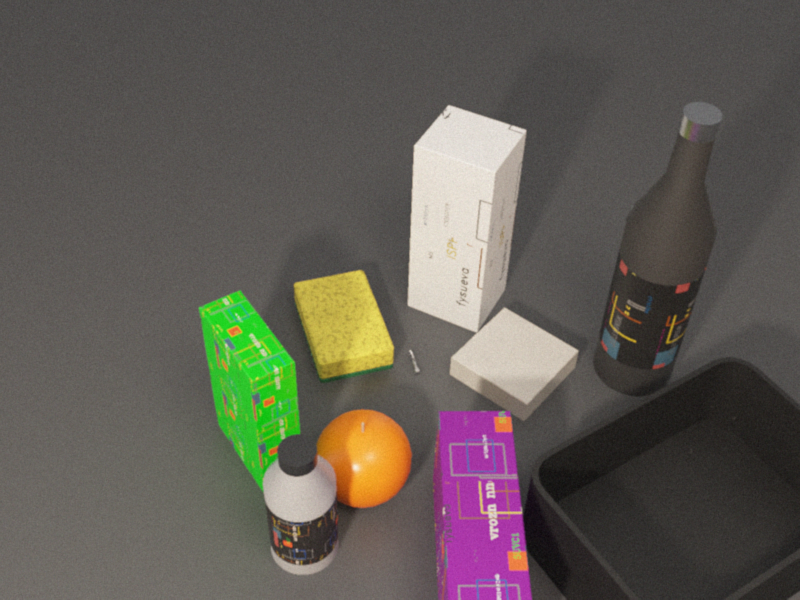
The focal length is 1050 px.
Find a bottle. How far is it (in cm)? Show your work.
Pixel: (660, 265)
Opposite edges: (623, 235), (707, 262)
Size in pixels = sqrt((707 - 623)^2 + (262 - 235)^2) = 88 px
Physical size: about 7.3 cm
Distance = focal length * physical size / size in pixels = 1050 * 7.3 / 88 = 87.1 cm
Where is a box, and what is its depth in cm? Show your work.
Pixel: (513, 363)
Opposite edges: (473, 337), (554, 388)
Size in pixels = sqrt((554 - 473)^2 + (388 - 337)^2) = 96 px
Physical size: about 9.2 cm
Distance = focal length * physical size / size in pixels = 1050 * 9.2 / 96 = 100.6 cm
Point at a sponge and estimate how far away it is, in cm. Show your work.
Pixel: (343, 326)
Opposite edges: (306, 337), (380, 314)
Size in pixels = sqrt((380 - 306)^2 + (337 - 314)^2) = 77 px
Physical size: about 7.6 cm
Distance = focal length * physical size / size in pixels = 1050 * 7.6 / 77 = 103.6 cm
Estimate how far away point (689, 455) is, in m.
0.949
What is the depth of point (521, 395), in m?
0.963
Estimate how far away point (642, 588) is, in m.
0.855
